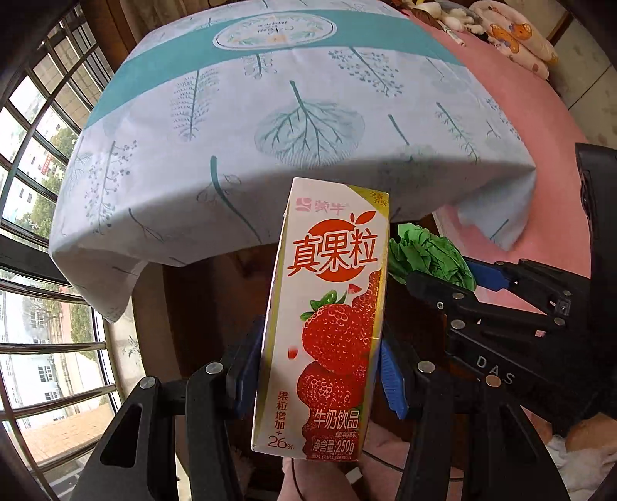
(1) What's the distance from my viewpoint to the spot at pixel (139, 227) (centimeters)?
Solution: About 16.7 cm from the camera.
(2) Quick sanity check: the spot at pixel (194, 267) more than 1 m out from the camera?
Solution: no
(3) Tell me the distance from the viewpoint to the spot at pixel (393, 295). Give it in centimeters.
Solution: About 81.3 cm.
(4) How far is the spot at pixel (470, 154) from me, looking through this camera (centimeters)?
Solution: Its depth is about 19.8 cm.
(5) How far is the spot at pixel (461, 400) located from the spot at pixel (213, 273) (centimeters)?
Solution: The distance is about 84.6 cm.
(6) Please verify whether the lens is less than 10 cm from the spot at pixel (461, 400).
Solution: yes
